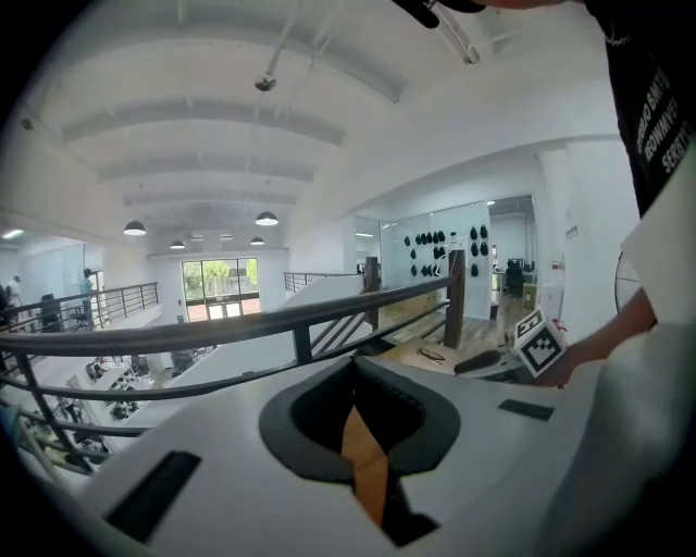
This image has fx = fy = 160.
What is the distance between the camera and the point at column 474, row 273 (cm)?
~287.6 centimetres
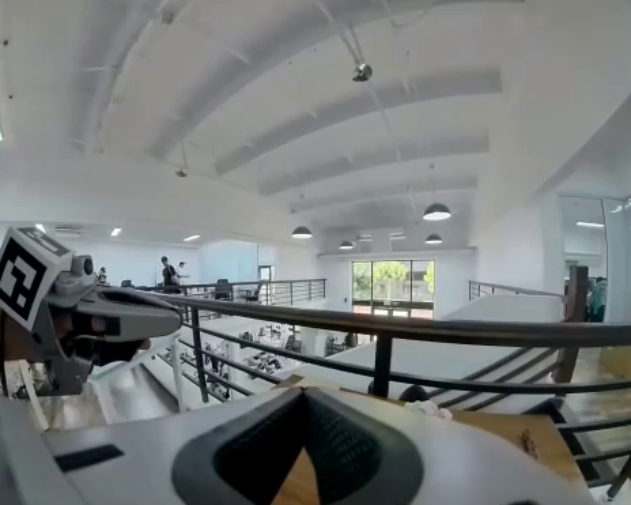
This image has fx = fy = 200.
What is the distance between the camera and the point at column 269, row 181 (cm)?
~530.1 centimetres
